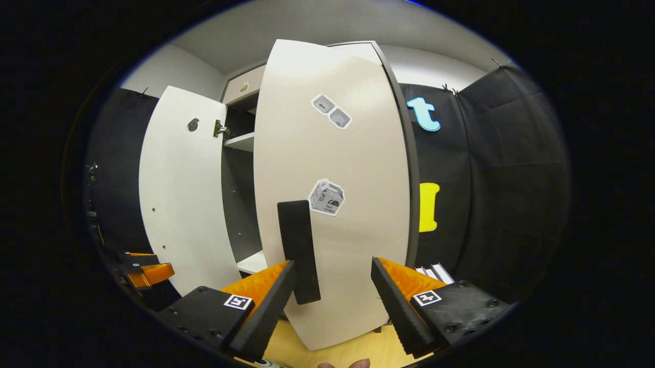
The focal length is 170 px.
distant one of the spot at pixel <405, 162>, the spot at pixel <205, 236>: The spot at pixel <205, 236>.
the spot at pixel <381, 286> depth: 10.3 centimetres.
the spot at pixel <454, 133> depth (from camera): 76.3 centimetres.
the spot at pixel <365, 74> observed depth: 26.2 centimetres.
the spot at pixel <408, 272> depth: 10.2 centimetres.
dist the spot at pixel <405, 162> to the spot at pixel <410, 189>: 5.6 centimetres.
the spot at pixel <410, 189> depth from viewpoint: 26.9 centimetres.
